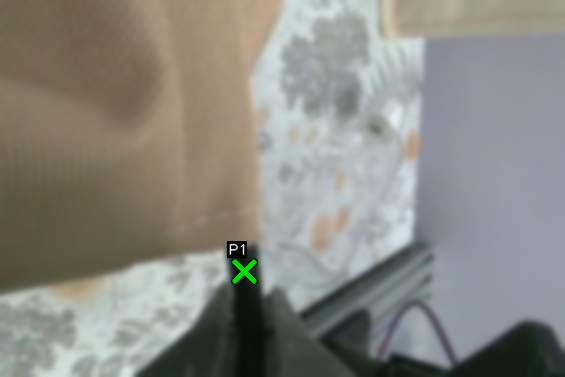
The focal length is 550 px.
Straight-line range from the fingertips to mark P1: 0.036 metres.
